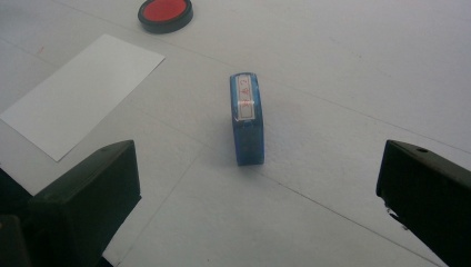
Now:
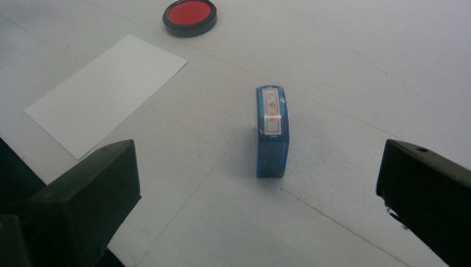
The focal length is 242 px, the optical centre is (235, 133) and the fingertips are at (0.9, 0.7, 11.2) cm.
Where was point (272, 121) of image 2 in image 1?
[245, 106]
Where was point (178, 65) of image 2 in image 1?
[155, 61]
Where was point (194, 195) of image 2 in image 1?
[177, 187]
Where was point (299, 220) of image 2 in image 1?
[281, 204]
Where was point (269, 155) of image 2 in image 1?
[248, 142]
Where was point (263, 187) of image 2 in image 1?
[245, 174]
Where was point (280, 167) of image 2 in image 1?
[259, 153]
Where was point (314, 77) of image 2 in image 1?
[291, 64]
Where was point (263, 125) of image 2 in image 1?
[237, 111]
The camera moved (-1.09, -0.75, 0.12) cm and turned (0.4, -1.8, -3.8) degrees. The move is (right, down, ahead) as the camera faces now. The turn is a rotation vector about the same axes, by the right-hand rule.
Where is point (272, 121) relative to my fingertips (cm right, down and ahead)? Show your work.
Match in image 1: (245, 106)
Lens distortion: small
Without the rotation = (245, 106) rotated by (-0.4, 1.8, 3.8) degrees = (254, 109)
Disparity in x = 254 - 272 = -18 px
Pixels from centre = 254 - 235 = 19 px
Depth = (focal length * move right - pixels from centre * move ahead) / disparity = (242 * (-1.09) - 19 * 0.12) / (-18) = (-263.78 - 2.28) / (-18) = -266.06 / (-18) = 14.8 cm
Right of the camera = (x - centre x) * depth / focal length = (272 - 235) * 14.8 / 242 = 2.3 cm
Down from the camera = (y - centre y) * depth / focal length = (121 - 133) * 14.8 / 242 = -0.7 cm
From the fingertips = (right, down, depth) - fingertips = (2.3, -0.7, 14.8) - (0.9, 0.7, 11.2) = (1.4, -1.4, 3.6) cm
Between the fingers? no
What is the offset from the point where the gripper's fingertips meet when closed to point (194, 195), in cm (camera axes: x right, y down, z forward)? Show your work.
Match in image 1: (177, 187)
Lens distortion: small
Without the rotation = (177, 187) rotated by (-0.4, 1.8, 3.8) degrees = (181, 185)
Disparity in x = 181 - 194 = -13 px
Pixels from centre = 181 - 235 = -54 px
Depth = (focal length * move right - pixels from centre * move ahead) / disparity = (242 * (-1.09) - (-54) * 0.12) / (-13) = (-263.78 - (-6.48)) / (-13) = -257.3 / (-13) = 19.8 cm
Right of the camera = (x - centre x) * depth / focal length = (194 - 235) * 19.8 / 242 = -3.4 cm
Down from the camera = (y - centre y) * depth / focal length = (195 - 133) * 19.8 / 242 = 5.1 cm
From the fingertips = (right, down, depth) - fingertips = (-3.4, 5.1, 19.8) - (0.9, 0.7, 11.2) = (-4.3, 4.4, 8.6) cm
Between the fingers? no
